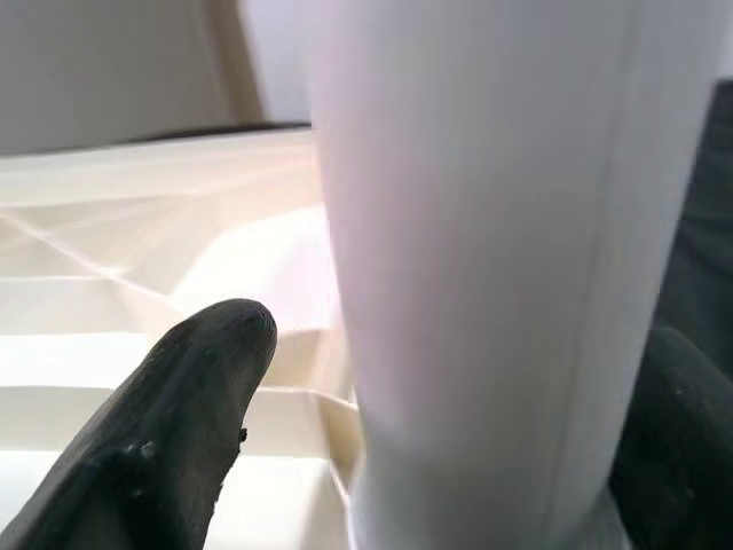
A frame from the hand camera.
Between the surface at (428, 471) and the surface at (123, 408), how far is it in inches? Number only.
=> 1.6
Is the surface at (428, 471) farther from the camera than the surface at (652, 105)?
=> Yes.
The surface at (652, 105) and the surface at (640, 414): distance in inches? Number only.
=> 1.8
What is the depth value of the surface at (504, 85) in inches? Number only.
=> 1.4
